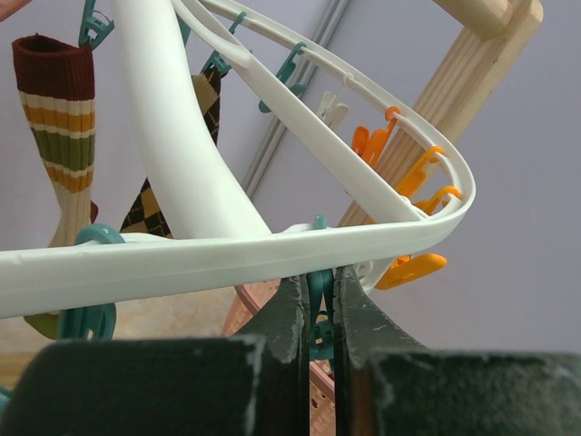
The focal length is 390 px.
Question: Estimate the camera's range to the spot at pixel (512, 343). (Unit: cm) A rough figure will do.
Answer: Roughly 63 centimeters.

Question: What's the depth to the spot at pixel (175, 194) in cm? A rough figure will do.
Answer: Roughly 13 centimeters.

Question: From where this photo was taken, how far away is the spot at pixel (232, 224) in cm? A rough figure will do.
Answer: Roughly 13 centimeters.

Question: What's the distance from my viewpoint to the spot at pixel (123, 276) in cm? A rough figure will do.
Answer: Roughly 10 centimeters.

